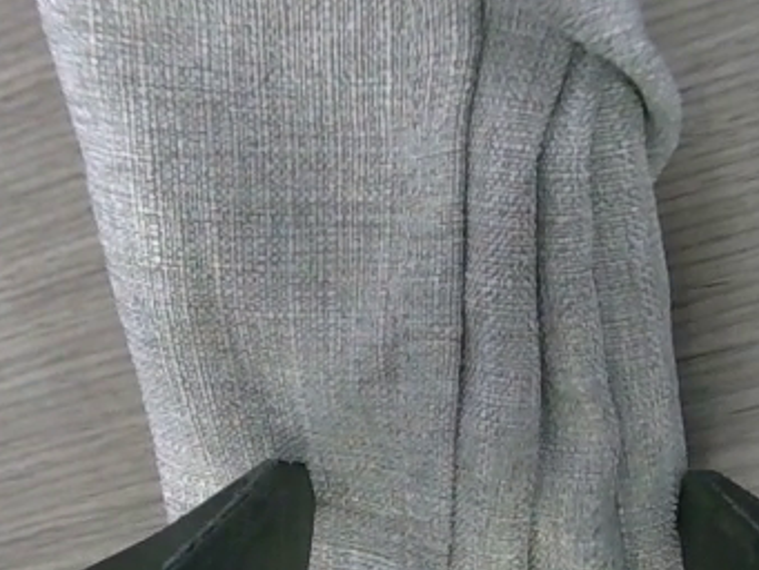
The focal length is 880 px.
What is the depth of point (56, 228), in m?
0.156
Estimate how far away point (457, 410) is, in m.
0.138
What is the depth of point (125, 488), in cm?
17.3
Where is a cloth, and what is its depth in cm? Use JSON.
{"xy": [368, 90], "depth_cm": 12.6}
